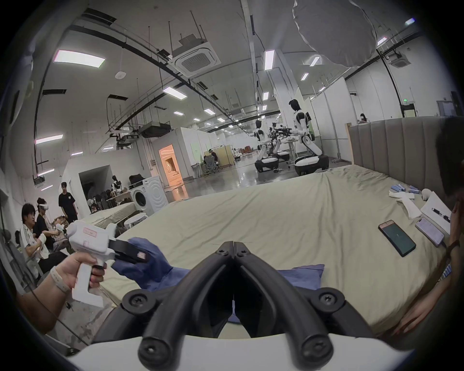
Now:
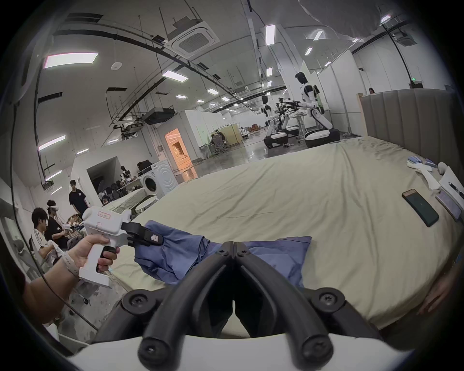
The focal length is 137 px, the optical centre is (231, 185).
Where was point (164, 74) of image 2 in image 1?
[164, 90]
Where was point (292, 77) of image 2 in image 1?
[286, 104]
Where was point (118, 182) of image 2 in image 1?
[108, 191]
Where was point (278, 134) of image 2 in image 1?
[269, 158]
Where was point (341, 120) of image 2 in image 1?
[331, 146]
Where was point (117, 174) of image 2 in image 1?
[108, 183]
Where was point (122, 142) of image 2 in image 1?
[116, 152]
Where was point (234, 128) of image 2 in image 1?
[227, 150]
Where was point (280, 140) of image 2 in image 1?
[271, 164]
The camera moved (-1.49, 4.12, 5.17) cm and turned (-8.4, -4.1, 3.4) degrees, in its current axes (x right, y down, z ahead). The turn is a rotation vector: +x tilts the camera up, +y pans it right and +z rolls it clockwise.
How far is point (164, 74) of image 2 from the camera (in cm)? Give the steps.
In image 1: (164, 90)
Lens distortion: too large to triangulate
Depth ~ 297.3 cm
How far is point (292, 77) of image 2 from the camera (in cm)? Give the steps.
In image 1: (286, 104)
Lens distortion: too large to triangulate
Depth ~ 428.6 cm
